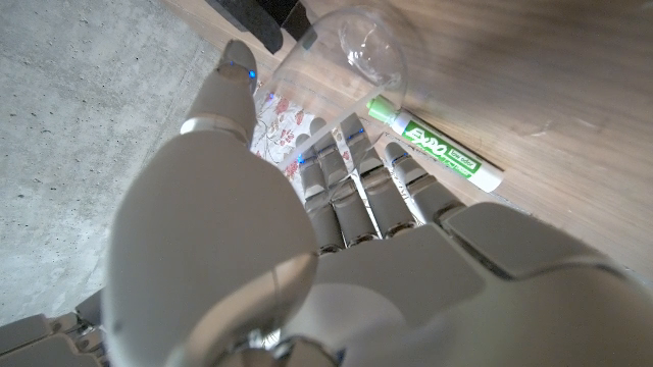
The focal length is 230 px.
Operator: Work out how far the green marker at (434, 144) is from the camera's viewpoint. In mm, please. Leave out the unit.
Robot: 185
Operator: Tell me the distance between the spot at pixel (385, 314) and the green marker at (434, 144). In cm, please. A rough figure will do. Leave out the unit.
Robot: 17
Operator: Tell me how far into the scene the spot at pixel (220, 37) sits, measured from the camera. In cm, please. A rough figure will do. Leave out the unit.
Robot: 47
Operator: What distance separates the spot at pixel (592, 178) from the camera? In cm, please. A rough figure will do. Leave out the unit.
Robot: 12
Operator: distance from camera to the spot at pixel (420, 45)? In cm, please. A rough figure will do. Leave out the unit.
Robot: 11
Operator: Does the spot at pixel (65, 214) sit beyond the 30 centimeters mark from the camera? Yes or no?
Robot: yes
